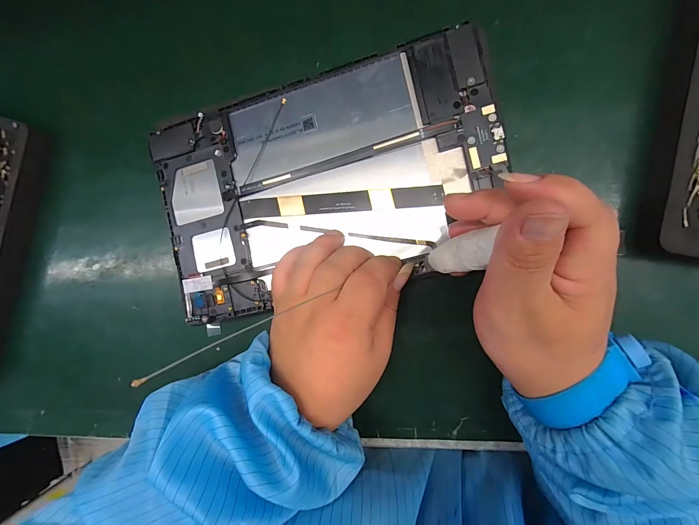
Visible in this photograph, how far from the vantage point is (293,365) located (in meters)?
0.17

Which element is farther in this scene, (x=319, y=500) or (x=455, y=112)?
(x=455, y=112)

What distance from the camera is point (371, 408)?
0.798 ft

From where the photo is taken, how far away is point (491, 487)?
19.7 cm

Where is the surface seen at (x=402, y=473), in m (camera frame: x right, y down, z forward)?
(0.036, 0.141, 0.207)

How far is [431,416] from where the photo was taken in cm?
23.3

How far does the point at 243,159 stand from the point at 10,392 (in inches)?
12.55

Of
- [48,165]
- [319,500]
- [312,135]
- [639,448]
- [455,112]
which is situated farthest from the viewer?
[48,165]

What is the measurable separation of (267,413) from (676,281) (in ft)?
0.88

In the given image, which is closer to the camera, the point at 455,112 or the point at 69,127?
the point at 455,112

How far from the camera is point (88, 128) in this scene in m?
0.28

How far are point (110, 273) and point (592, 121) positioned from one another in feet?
1.28

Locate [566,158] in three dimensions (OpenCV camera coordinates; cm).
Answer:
(14.6, -7.0, 20.9)

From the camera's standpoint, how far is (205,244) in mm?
231

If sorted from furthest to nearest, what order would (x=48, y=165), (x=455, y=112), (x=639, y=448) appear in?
1. (x=48, y=165)
2. (x=455, y=112)
3. (x=639, y=448)

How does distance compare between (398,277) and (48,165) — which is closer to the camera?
(398,277)

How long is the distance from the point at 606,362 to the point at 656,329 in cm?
10.0

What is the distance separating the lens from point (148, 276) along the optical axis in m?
0.27

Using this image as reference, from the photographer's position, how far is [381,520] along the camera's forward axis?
6.73 inches

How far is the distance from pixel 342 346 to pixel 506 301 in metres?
0.08

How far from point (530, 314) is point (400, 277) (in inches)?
3.09

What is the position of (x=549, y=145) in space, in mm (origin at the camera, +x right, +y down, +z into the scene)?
(136, -79, 211)

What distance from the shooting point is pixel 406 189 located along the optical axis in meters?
0.21
